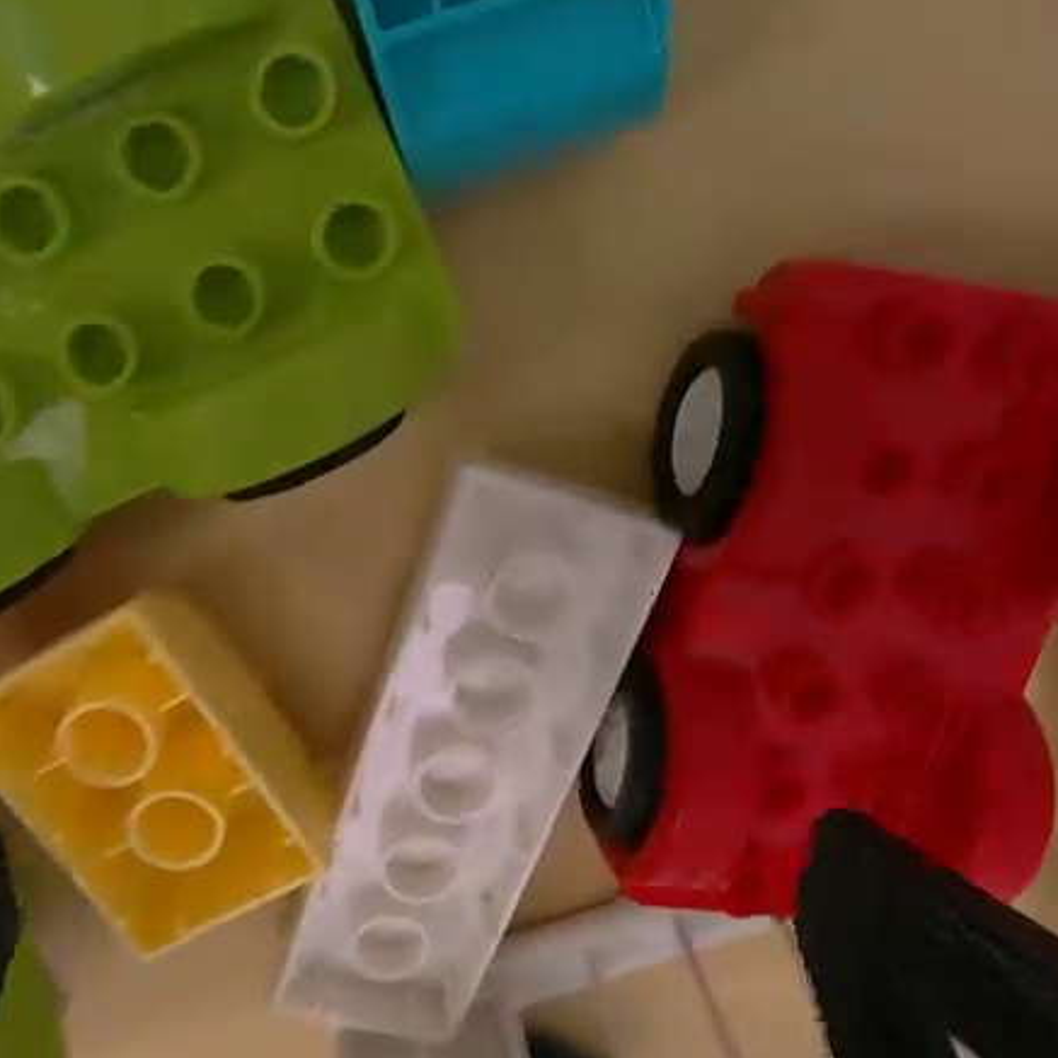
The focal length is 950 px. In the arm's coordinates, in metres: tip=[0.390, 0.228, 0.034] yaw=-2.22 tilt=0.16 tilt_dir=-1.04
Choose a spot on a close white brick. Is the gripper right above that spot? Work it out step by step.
Close white brick: at (473, 746)
Spot straight below the gripper: (387, 672)
Offset right in the picture ≈ 0.012 m
Offset up in the picture ≈ -0.013 m
Picture right, in the arm's axes = (cos(yaw), sin(yaw)) = (cos(-2.22), sin(-2.22)) = (-0.605, -0.797)
Picture up, in the arm's axes = (-sin(yaw), cos(yaw)) = (0.797, -0.605)
Move = offset right × picture right + offset up × picture up = 0.012 × (-0.605, -0.797) + (-0.013) × (0.797, -0.605) = (-0.018, -0.002) m
Target = tip + move = (0.390, 0.228) + (-0.018, -0.002) = (0.372, 0.226) m
Length of the move = √((-0.018)² + (-0.002)²) = 0.018 m
Lined up (within 0.02 m)? 0.018 < 0.02, so yes
